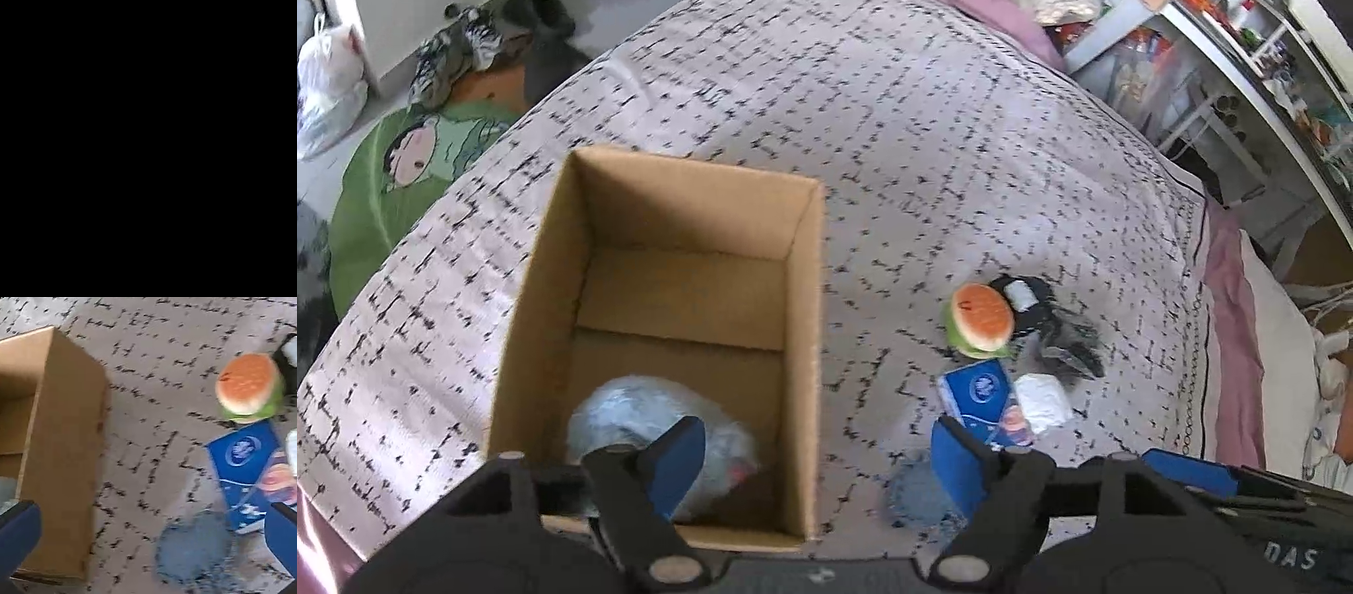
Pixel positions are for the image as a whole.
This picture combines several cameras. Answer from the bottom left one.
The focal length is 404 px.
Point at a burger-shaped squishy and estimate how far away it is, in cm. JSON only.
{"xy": [251, 388], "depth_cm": 29.2}
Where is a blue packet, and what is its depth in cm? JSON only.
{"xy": [253, 469], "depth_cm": 27.3}
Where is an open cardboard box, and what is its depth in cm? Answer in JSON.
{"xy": [64, 431], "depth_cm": 31.1}
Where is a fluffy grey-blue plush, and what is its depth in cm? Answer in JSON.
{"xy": [196, 551], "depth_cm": 27.0}
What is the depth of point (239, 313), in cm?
37.1
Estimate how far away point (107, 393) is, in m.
0.398
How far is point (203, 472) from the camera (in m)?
0.313
